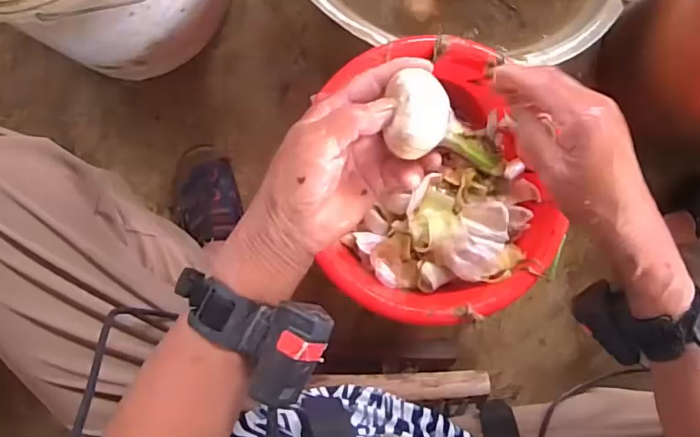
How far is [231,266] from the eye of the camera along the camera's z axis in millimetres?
351

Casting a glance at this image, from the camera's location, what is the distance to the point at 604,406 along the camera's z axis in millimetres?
469

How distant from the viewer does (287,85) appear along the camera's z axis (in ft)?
2.538

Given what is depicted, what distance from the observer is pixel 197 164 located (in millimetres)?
709

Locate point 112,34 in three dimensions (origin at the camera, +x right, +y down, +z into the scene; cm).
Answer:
(-25.4, -18.6, 52.6)

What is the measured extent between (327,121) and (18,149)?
0.773 ft

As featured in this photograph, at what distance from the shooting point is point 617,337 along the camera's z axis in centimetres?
36.3

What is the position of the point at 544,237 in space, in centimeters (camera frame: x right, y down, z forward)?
(20.1, 2.3, 55.8)

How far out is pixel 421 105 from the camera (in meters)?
0.332

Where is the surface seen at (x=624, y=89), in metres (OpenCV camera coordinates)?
(0.423, -0.191, 0.770)

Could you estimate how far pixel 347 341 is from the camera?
2.473 ft

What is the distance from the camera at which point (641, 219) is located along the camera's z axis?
0.307 metres

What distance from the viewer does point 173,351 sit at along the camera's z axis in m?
0.348
